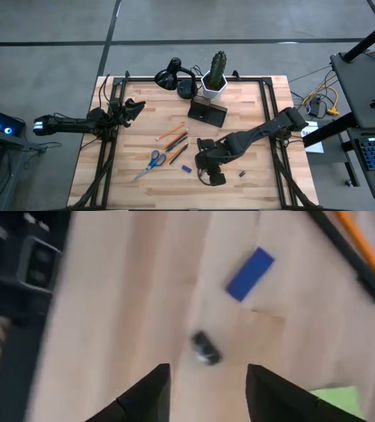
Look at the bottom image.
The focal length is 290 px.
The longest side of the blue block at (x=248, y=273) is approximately 51 mm.
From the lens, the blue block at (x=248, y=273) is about 265 mm away.
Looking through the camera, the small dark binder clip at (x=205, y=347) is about 266 mm away.
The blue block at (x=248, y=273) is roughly 19 mm across.
